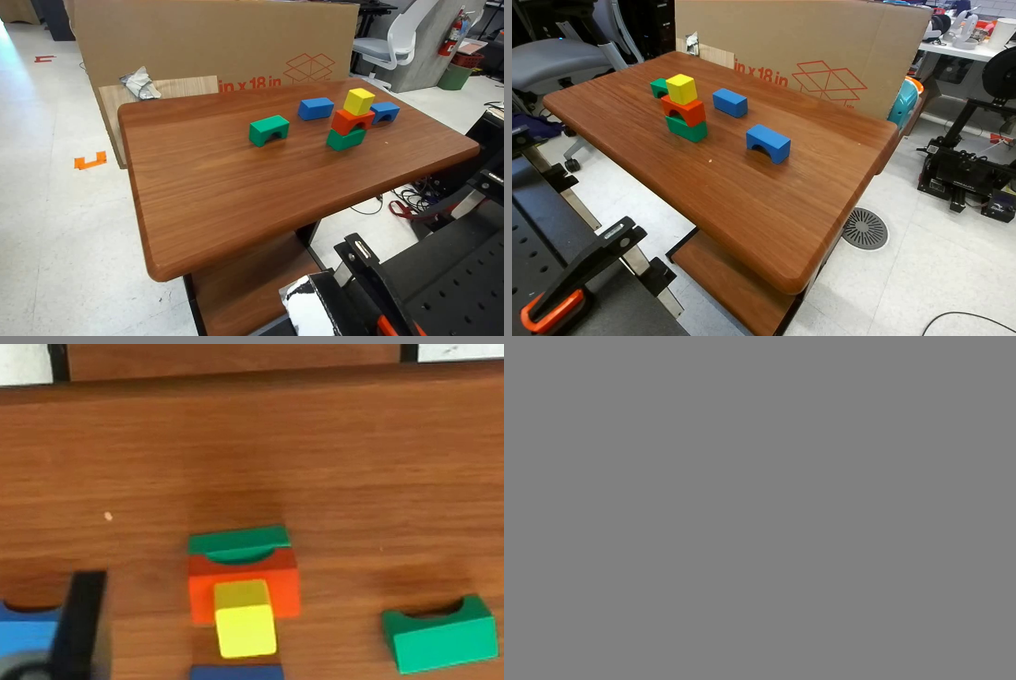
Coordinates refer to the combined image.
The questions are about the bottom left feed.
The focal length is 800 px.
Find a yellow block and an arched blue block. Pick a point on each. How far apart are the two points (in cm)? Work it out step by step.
Yellow block: at (246, 620), depth ≈ 40.7 cm
Arched blue block: at (15, 630), depth ≈ 48.1 cm
Offset across the image ≈ 13.6 cm
Depth offset = 48.1 − 40.7 = 7.4 cm
Distance = √(offset across the image² + depth offset²) = √(13.6² + 7.4²) = 15.5 cm
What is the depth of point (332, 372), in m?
0.463
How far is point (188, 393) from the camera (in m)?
0.457
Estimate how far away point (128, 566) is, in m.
0.494
